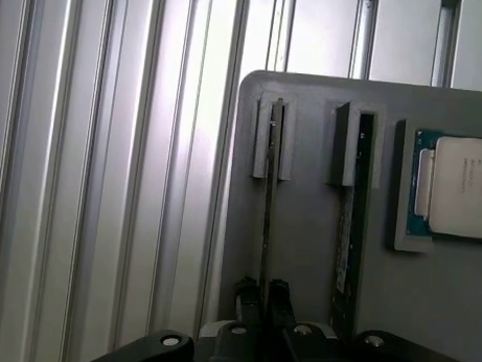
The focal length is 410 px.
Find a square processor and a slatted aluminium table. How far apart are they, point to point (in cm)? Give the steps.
Square processor: pixel (473, 188), depth ≈ 17.3 cm
Slatted aluminium table: pixel (51, 180), depth ≈ 19.8 cm
Gap across the image ≈ 18.9 cm
Depth gap = 19.8 - 17.3 = 2.5 cm
Straight-line distance = √(gap across the image² + depth gap²) = √(18.9² + 2.5²) = 19.1 cm
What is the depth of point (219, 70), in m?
0.198
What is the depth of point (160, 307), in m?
0.198
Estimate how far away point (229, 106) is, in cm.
19.8
